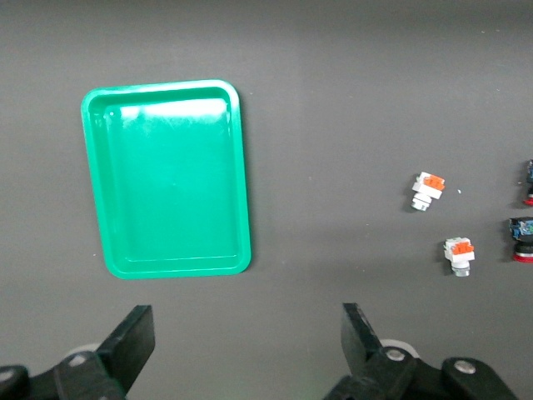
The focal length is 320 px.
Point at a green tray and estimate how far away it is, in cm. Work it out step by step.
Position in the image: (163, 142)
Opposite edges: (158, 84), (173, 275)
Size in the image = √((173 - 158)² + (275 - 84)²) = 192 px
Physical size ≈ 32.9 cm
Distance from the camera = focal length · physical size / size in the image = 320 · 32.9 / 192 = 54.8 cm
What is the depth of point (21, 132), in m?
0.569
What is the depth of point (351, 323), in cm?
13.0
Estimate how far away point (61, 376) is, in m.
0.098
